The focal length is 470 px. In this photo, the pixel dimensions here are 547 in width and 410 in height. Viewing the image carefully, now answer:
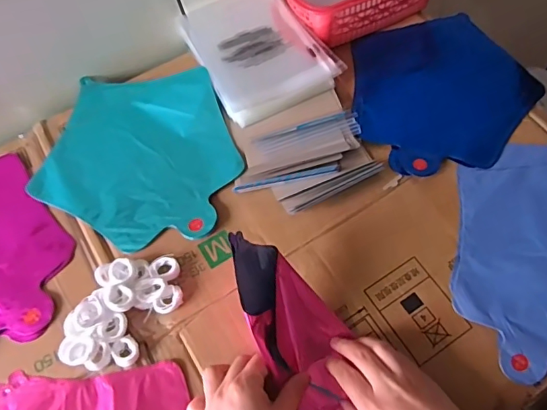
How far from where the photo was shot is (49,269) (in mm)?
530

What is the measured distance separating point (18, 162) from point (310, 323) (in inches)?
16.19

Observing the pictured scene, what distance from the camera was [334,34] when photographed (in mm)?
613

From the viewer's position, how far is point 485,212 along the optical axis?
19.09 inches

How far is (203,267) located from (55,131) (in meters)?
0.279

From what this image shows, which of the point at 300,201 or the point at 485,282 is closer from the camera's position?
the point at 485,282

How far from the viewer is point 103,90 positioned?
65.7cm

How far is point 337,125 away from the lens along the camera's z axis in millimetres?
555

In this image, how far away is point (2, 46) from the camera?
745 millimetres

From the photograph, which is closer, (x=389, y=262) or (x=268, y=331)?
(x=268, y=331)

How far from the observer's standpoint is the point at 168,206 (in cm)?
54.2

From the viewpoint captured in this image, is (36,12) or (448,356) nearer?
(448,356)

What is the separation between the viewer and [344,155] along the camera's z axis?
1.738 ft

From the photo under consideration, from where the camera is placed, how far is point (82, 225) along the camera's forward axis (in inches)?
21.59

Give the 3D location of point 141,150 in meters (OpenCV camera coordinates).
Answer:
(-0.151, -0.063, 0.590)

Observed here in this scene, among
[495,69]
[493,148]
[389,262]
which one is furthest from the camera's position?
[495,69]

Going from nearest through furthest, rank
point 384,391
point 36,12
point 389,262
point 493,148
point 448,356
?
point 384,391 → point 448,356 → point 389,262 → point 493,148 → point 36,12

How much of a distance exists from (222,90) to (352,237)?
0.237 m

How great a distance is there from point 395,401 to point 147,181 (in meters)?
0.361

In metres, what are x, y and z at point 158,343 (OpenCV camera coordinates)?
(-0.109, 0.136, 0.472)

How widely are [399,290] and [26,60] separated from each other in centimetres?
62.3

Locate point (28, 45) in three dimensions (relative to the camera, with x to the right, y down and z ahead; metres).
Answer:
(-0.347, -0.227, 0.749)

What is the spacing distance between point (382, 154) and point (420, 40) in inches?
8.98
